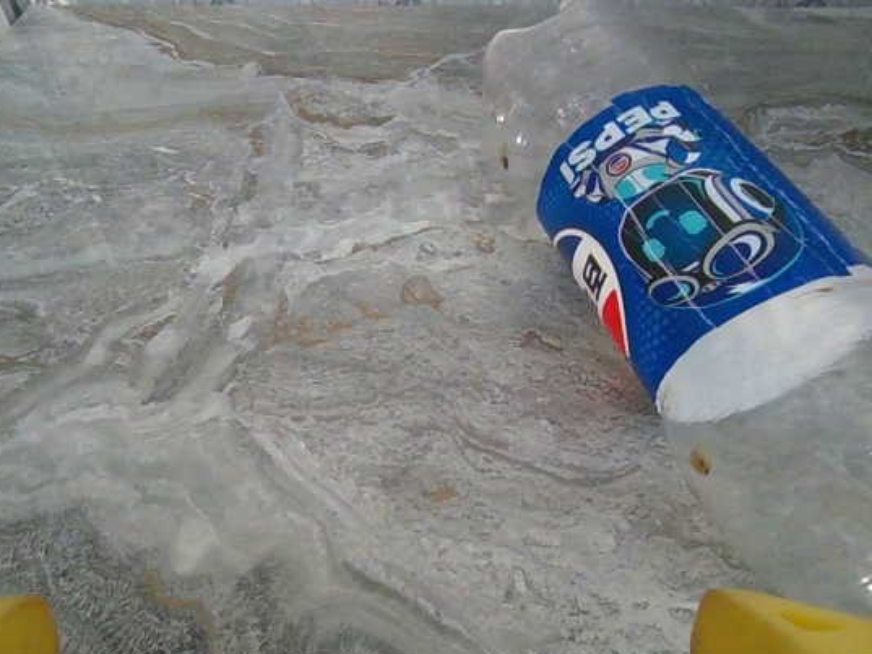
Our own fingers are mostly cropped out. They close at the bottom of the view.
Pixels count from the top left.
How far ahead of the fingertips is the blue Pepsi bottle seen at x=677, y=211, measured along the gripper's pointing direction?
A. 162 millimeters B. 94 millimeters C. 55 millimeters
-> B. 94 millimeters
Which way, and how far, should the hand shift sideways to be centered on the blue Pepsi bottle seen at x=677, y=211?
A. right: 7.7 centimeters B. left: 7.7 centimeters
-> A. right: 7.7 centimeters
